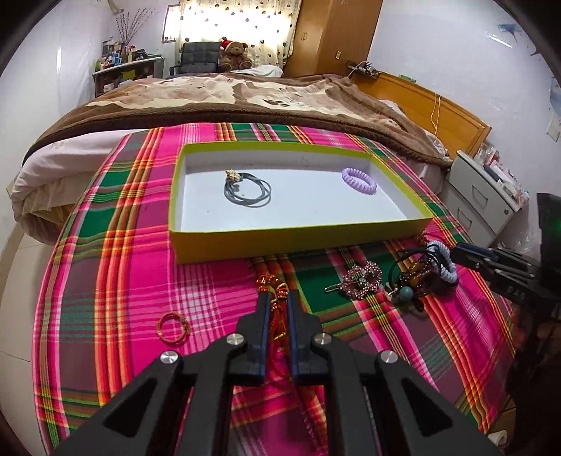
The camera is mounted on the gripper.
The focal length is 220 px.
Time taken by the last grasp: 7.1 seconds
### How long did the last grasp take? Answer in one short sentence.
The last grasp took 7.1 seconds.

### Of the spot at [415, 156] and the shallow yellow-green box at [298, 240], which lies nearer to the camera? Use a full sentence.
When the spot at [415, 156] and the shallow yellow-green box at [298, 240] are compared by distance to the camera, the closer is the shallow yellow-green box at [298, 240].

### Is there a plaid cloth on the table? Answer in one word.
Yes

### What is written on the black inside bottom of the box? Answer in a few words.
The inside bottom is white, not black.

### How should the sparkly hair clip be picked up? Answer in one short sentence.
Grip it gently by its sides so the decorations don't come loose.

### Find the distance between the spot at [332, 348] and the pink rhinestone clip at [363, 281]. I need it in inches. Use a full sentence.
The direct distance between the spot at [332, 348] and the pink rhinestone clip at [363, 281] works out to 4.3 in.

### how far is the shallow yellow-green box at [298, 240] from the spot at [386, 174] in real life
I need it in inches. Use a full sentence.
The vector from the spot at [386, 174] to the shallow yellow-green box at [298, 240] has a length of 8.4 in.

